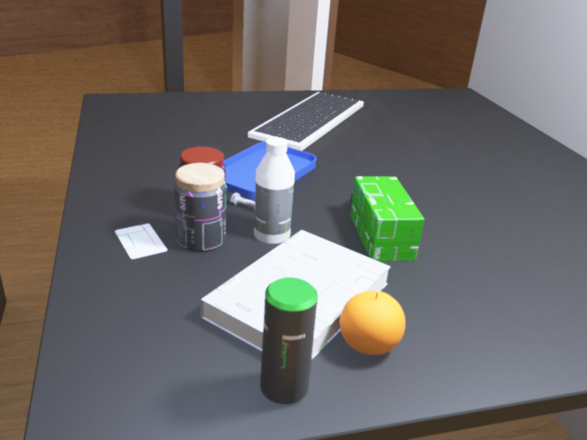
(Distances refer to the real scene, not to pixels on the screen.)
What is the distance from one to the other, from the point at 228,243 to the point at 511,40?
1041mm

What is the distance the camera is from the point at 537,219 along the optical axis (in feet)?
3.319

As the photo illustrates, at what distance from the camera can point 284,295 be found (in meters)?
0.557

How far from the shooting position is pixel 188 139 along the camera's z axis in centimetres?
122.4

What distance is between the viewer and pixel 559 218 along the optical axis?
101.9 cm

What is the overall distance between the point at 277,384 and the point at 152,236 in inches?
14.90

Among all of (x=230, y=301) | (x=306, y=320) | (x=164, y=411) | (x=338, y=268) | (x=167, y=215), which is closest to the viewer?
(x=306, y=320)

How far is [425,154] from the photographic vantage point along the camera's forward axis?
4.058ft

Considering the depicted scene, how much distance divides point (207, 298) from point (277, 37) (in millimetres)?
2229

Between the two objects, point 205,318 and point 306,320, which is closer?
point 306,320

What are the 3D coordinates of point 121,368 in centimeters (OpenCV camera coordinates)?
(-19.2, 16.6, 64.3)

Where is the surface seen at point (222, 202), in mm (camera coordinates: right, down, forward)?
(-102, -25, 833)

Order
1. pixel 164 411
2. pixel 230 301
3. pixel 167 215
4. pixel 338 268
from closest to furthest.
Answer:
1. pixel 164 411
2. pixel 230 301
3. pixel 338 268
4. pixel 167 215

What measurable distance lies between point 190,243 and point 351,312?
29.3cm

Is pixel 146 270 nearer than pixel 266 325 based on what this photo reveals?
No

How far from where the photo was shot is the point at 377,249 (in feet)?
2.795

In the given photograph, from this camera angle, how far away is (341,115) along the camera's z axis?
137.7 centimetres

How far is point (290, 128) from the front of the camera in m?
1.271

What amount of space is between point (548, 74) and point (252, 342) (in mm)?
1072

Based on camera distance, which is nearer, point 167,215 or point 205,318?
point 205,318

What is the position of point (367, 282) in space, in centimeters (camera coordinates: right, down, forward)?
(9.9, 8.3, 76.4)

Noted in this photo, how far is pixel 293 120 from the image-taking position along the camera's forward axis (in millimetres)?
1316

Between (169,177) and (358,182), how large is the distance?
361 millimetres
